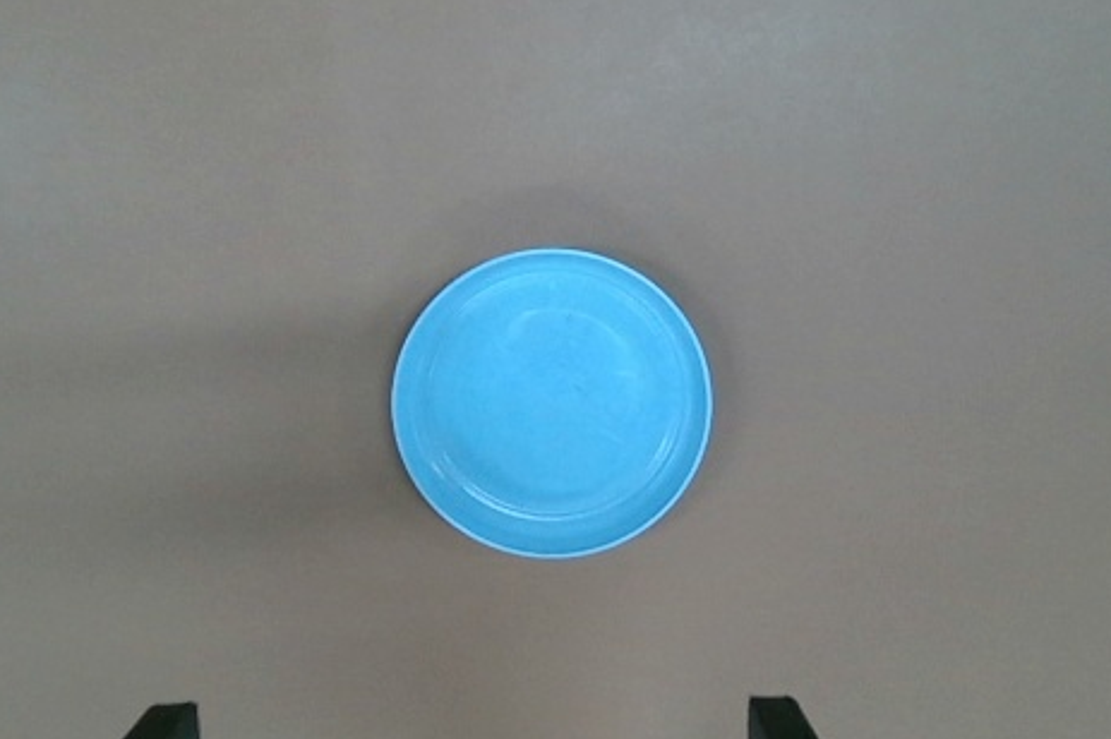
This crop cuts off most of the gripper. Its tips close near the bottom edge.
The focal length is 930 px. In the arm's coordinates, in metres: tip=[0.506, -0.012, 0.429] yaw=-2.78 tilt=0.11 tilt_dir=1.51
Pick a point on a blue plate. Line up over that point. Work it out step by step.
Blue plate: pixel (553, 406)
Spot straight below the gripper: (542, 327)
Offset right in the picture: about 0.006 m
Offset up in the picture: about -0.052 m
Picture right, in the arm's axes = (cos(yaw), sin(yaw)) = (cos(-2.78), sin(-2.78)) = (-0.935, -0.354)
Picture up, in the arm's axes = (-sin(yaw), cos(yaw)) = (0.354, -0.935)
Move = offset right * picture right + offset up * picture up = 0.006 * (-0.935, -0.354) + (-0.052) * (0.354, -0.935) = (-0.024, 0.046) m
Target = tip + move = (0.506, -0.012) + (-0.024, 0.046) = (0.482, 0.034) m
Length of the move = sqrt((-0.024)^2 + 0.046^2) = 0.052 m
Lined up before moving (within 0.02 m)? 0.052 >= 0.02, so no
